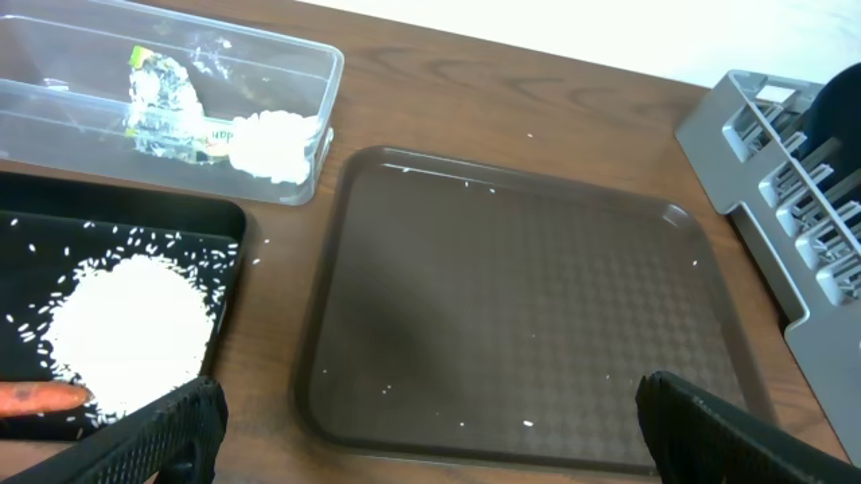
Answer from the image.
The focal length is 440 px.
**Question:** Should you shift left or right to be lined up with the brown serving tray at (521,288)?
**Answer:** right

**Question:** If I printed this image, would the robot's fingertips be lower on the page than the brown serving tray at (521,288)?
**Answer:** yes

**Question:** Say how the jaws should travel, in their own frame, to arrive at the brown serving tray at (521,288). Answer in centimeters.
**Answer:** 8.2 right, 14.8 down, 28.2 forward

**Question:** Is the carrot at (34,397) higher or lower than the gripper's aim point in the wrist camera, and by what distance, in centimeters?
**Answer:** 13.6 down

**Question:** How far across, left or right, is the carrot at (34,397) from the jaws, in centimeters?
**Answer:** 25.2 left

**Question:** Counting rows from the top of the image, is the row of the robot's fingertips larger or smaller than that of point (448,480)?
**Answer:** smaller

